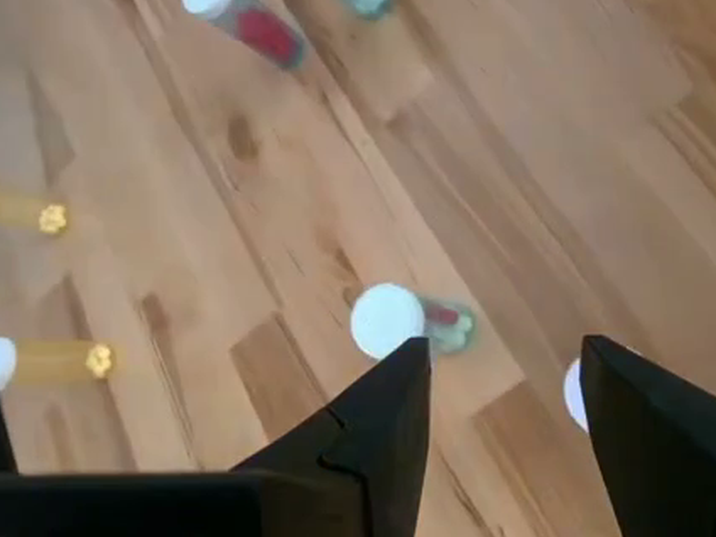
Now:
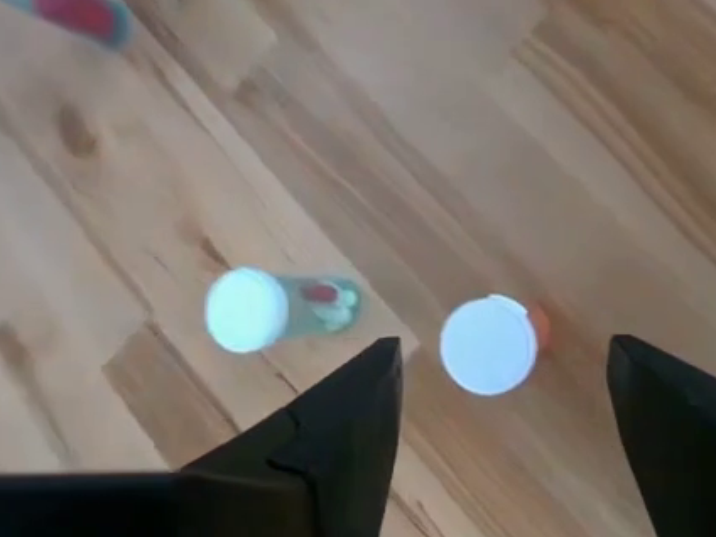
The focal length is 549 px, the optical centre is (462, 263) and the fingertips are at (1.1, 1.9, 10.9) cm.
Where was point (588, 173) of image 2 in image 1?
[713, 243]
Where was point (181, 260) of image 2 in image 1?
[315, 264]
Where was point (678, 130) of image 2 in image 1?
out of view
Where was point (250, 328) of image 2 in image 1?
[388, 338]
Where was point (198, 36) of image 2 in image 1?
[364, 69]
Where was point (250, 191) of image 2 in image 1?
[388, 212]
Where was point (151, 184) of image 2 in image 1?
[299, 193]
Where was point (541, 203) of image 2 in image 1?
[660, 261]
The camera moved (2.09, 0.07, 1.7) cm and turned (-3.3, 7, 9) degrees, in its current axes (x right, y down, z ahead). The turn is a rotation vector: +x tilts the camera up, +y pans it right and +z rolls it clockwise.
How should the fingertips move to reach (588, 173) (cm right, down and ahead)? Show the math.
Same point in image 1: (713, 243)
Lens distortion: small
Corrected for the turn = (713, 243) rotated by (3.3, -7, -9) degrees = (629, 181)
Disparity in x = 629 - 588 = 41 px
Pixels from centre = 629 - 462 = 167 px
Depth = (focal length × move right - pixels from centre × move ahead) / disparity = (549 × 2.09 - 167 × 1.7) / 41 = (1147.41 - 283.9) / 41 = 863.51 / 41 = 21.1 cm
Right of the camera = (x - centre x) × depth / focal length = (588 - 462) × 21.1 / 549 = 4.8 cm
Down from the camera = (y - centre y) × depth / focal length = (173 - 263) × 21.1 / 549 = -3.5 cm
From the fingertips = (right, down, depth) - fingertips = (4.8, -3.5, 21.1) - (1.1, 1.9, 10.9) = (3.7, -5.4, 10.2) cm
Would closing now pinch that exact spot? no
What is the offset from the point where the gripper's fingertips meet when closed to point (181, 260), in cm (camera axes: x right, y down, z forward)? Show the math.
Same point in image 1: (315, 264)
Lens distortion: small
Corrected for the turn = (315, 264) rotated by (3.3, -7, -9) degrees = (240, 261)
Disparity in x = 240 - 181 = 59 px
Pixels from centre = 240 - 462 = -222 px
Depth = (focal length × move right - pixels from centre × move ahead) / disparity = (549 × 2.09 - (-222) × 1.7) / 59 = (1147.41 - (-377.4)) / 59 = 1524.81 / 59 = 25.8 cm
Right of the camera = (x - centre x) × depth / focal length = (181 - 462) × 25.8 / 549 = -13.2 cm
Down from the camera = (y - centre y) × depth / focal length = (260 - 263) × 25.8 / 549 = -0.1 cm
From the fingertips = (right, down, depth) - fingertips = (-13.2, -0.1, 25.8) - (1.1, 1.9, 10.9) = (-14.3, -2.0, 14.9) cm
Would closing now pinch that exact spot? no
